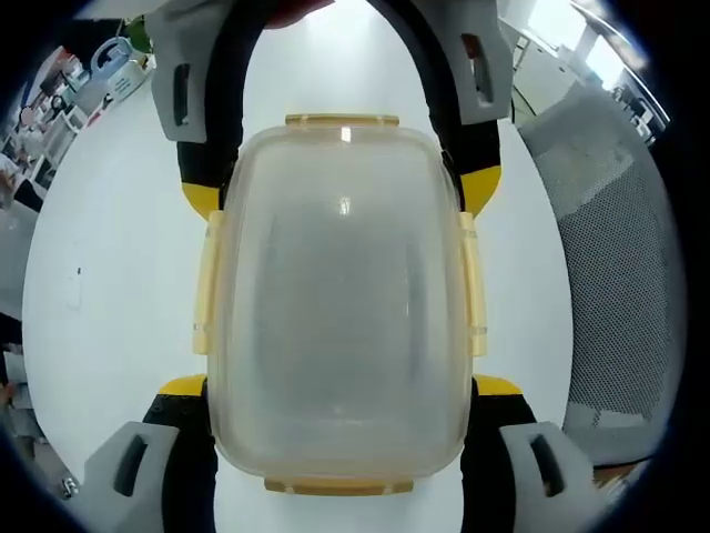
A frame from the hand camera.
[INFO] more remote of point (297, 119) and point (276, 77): point (276, 77)
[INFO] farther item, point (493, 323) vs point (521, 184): point (521, 184)
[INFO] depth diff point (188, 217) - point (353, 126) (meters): 0.063
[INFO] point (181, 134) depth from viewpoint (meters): 0.063
